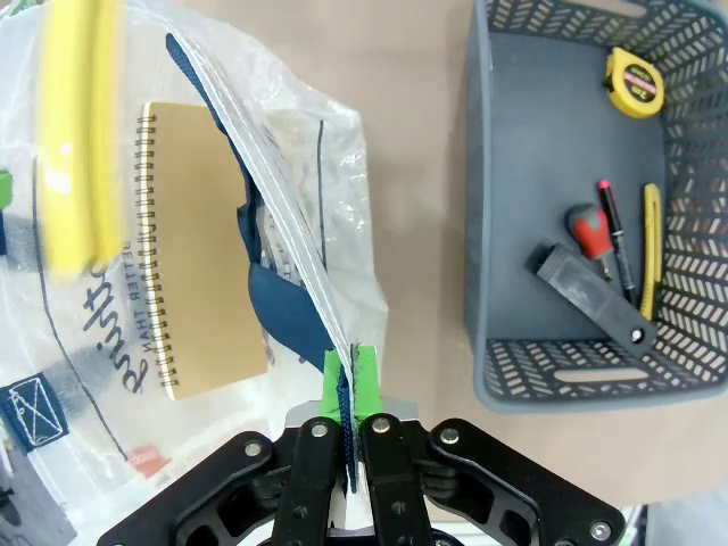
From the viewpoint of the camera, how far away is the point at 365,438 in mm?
99

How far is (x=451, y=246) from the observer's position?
1.155 feet

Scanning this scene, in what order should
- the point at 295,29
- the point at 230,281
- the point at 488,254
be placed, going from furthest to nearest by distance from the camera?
the point at 295,29 → the point at 230,281 → the point at 488,254

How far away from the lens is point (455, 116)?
0.34 m

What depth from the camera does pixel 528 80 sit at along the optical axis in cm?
32.3

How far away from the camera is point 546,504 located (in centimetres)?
7.5

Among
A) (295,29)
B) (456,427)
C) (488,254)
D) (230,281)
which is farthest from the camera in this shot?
(295,29)

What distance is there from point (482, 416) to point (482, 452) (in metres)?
0.31

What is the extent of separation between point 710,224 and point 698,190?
0.03 meters

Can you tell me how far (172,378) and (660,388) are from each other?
0.35 m

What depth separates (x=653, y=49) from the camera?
0.27m

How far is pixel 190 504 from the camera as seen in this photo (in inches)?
3.11

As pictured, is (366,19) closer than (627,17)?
No

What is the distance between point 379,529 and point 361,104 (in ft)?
1.11

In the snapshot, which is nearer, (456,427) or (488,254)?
(456,427)

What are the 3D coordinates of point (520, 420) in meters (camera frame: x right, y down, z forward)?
(0.153, 0.138, 0.371)

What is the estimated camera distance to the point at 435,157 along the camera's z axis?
13.44 inches

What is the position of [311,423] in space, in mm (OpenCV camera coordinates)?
(-14, 38, 104)

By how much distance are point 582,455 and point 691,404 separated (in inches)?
5.89

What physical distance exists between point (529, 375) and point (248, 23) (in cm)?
40.1

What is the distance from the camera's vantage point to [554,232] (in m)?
0.34

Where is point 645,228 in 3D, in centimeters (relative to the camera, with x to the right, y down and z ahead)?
(26.8, -5.0, 32.8)
